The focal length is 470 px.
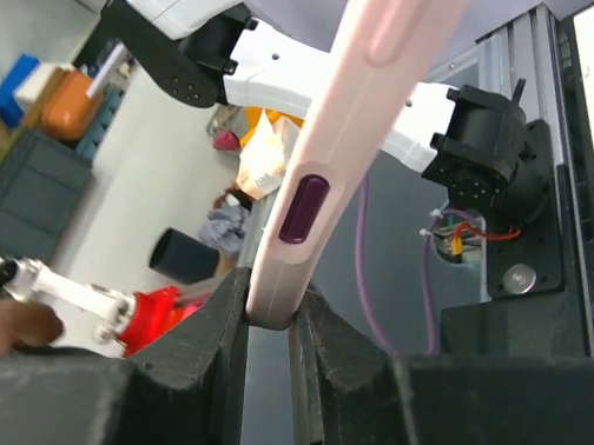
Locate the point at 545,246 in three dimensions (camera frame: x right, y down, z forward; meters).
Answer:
(0.229, 0.022, 0.434)

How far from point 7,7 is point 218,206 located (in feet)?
5.285

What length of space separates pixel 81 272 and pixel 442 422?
2410mm

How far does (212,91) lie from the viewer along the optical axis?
407 mm

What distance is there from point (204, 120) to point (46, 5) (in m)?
1.117

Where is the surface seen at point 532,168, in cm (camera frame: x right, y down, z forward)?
(22.8, -5.2, 45.7)

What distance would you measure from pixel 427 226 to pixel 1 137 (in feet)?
7.247

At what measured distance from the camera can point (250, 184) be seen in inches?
35.60

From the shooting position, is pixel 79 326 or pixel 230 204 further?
pixel 230 204

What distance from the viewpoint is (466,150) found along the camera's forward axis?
15.09 inches

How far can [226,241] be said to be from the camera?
241.3 centimetres

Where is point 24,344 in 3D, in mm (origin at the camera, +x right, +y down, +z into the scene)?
(-630, 282, 1038)

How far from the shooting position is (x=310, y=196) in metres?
0.091

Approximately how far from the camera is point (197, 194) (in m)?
2.712

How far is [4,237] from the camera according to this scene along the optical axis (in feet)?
6.123

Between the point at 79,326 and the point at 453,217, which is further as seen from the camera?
the point at 79,326

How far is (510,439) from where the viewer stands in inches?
1.22

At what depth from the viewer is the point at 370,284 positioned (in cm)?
59.7

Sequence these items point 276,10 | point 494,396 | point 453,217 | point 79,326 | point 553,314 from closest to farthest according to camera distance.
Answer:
1. point 494,396
2. point 553,314
3. point 453,217
4. point 276,10
5. point 79,326

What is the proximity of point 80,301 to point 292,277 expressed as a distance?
96.4 cm

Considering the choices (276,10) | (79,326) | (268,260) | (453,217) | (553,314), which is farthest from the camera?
(79,326)

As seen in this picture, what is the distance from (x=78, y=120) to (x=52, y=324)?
1494 mm

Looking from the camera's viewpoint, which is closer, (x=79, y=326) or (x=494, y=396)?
(x=494, y=396)
